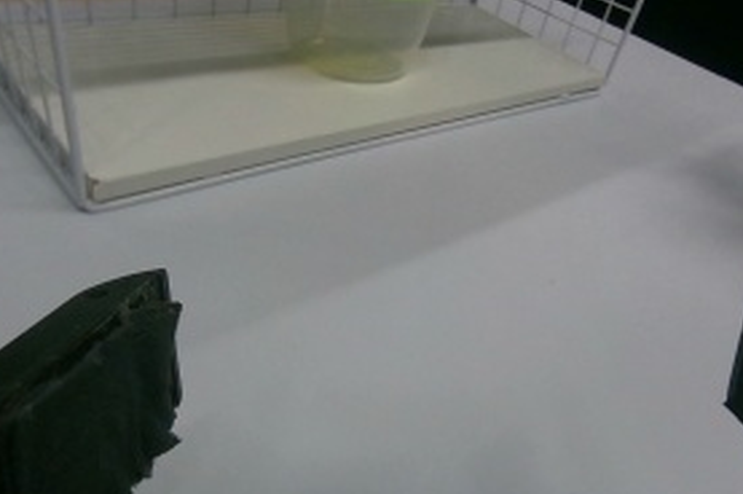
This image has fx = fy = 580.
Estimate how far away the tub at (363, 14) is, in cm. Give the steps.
Actual size ~ 8.2 cm
Edges: (288, 18), (430, 18)
Size in the image = 430 - 288 = 142 px
Distance = focal length * actual size / size in the image = 580 * 8.2 / 142 = 33.5 cm
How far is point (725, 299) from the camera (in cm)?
28.7
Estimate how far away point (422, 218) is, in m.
0.284
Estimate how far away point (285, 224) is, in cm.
25.9
